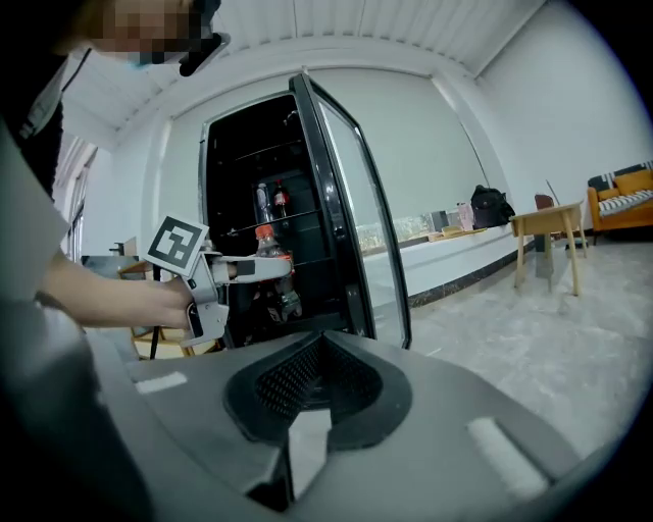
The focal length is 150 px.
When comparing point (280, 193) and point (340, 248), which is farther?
point (280, 193)

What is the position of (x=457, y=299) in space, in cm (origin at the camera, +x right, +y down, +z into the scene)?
(87.2, 28.5, 81.6)

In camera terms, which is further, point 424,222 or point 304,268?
point 424,222

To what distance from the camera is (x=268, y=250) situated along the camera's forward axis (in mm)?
234

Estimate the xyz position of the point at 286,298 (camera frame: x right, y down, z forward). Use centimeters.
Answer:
(-5.9, 6.4, 22.5)

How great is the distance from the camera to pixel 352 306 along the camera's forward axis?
1.126 feet

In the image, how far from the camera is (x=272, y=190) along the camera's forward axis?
2.089 feet

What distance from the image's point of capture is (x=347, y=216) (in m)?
0.320

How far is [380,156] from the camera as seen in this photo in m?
1.101

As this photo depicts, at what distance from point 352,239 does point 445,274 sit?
96.9 cm

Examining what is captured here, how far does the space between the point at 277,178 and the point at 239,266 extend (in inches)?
24.89

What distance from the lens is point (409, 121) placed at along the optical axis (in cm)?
111.3

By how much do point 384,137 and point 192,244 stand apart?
155.4 cm

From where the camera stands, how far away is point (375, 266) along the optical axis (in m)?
0.478

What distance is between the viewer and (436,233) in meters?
1.139

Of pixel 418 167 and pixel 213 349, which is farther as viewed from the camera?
pixel 418 167

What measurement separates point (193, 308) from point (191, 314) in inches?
0.40

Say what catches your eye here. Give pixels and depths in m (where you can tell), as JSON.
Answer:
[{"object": "glass door", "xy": [352, 218]}, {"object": "open fridge", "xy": [255, 185]}, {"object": "held bottle", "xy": [268, 248], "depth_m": 0.235}, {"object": "wooden table", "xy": [546, 229]}]
